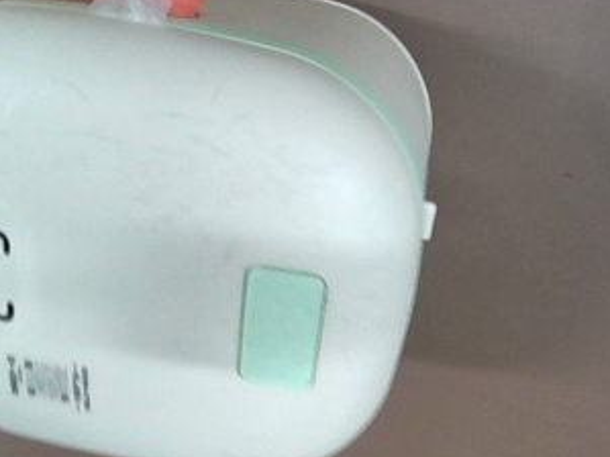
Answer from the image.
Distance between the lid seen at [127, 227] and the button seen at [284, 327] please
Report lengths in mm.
About 58 millimetres.
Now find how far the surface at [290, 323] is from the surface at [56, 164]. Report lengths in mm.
That's roughly 86 millimetres.
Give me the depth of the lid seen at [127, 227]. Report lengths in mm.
Depth: 251 millimetres.
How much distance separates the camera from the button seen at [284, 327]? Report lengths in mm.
Its depth is about 256 millimetres.
